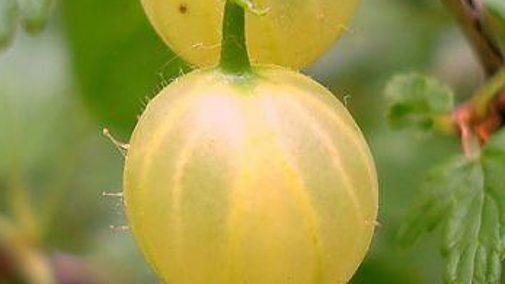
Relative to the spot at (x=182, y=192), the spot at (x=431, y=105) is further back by 2.0 cm.
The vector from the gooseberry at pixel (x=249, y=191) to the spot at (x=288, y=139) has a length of 0.4 cm.
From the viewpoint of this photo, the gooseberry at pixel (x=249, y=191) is 9.8 cm away.
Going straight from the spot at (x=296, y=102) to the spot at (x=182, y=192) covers 0.9 cm.
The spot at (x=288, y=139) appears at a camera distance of 9.9 cm.
